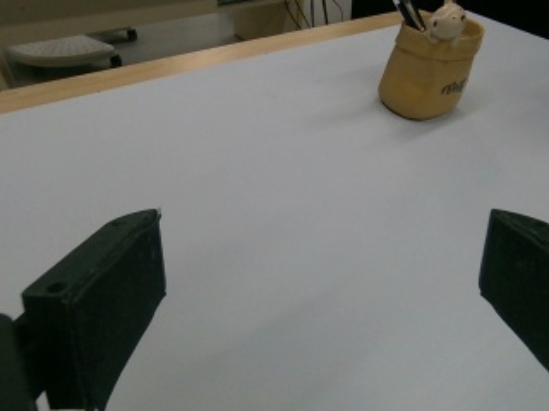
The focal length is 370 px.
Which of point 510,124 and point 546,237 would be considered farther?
point 510,124

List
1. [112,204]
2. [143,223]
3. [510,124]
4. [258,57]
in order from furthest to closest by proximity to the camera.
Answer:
[258,57] → [510,124] → [112,204] → [143,223]

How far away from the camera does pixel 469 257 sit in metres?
0.239

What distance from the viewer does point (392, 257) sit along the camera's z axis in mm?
239

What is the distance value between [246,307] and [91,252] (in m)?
0.145

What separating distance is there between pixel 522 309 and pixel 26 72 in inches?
82.81

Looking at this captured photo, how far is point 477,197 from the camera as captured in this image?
0.924ft

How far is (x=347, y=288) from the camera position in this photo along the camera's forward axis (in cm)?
22.1

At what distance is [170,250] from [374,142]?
0.200 meters

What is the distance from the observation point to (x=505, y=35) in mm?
541

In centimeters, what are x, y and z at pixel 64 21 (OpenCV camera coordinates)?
(-69.2, -60.8, 123.5)

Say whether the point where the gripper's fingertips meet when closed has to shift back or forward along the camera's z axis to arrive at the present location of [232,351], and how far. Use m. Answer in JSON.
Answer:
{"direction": "forward", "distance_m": 0.079}

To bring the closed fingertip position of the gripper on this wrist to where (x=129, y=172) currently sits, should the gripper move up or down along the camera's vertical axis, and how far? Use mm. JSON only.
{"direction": "up", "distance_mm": 34}

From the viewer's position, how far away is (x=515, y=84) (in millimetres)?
422

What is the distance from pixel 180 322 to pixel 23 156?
210 millimetres

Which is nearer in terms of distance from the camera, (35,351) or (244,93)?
(35,351)

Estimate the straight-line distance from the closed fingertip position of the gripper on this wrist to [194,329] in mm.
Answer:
119

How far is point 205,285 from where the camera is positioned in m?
0.221

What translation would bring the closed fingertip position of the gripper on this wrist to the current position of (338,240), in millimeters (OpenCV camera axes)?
(31, 16, 135)

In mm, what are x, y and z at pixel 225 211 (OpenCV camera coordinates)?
(-34, 4, 265)

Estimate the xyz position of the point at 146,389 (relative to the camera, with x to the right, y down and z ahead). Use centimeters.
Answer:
(-6.1, 8.8, 17.8)

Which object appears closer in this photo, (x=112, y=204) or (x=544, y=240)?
(x=544, y=240)

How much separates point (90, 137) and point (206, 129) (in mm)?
100

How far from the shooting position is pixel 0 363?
54mm

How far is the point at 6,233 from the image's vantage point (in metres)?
0.246

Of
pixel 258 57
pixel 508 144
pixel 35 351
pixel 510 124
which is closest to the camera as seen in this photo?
pixel 35 351

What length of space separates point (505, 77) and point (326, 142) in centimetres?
26.9
